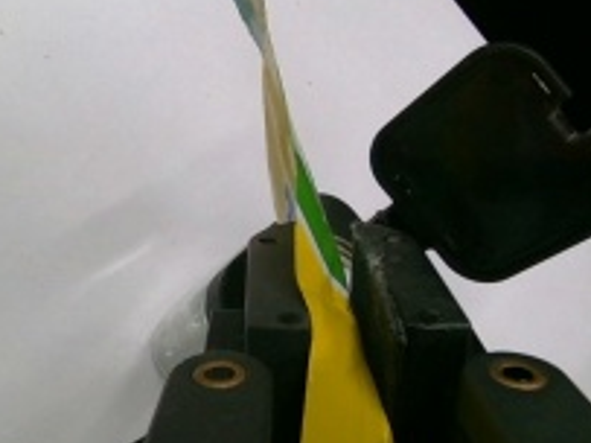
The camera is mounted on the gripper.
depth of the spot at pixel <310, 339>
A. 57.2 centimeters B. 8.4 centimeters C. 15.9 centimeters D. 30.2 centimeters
B. 8.4 centimeters

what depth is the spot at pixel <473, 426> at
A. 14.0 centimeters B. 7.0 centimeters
B. 7.0 centimeters

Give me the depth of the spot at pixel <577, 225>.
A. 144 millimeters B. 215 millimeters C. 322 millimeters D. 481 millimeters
B. 215 millimeters

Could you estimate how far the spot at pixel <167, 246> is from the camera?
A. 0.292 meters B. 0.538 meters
A. 0.292 meters

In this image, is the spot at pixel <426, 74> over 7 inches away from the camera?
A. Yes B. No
A. Yes

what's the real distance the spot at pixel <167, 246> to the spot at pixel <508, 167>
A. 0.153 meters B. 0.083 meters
A. 0.153 meters

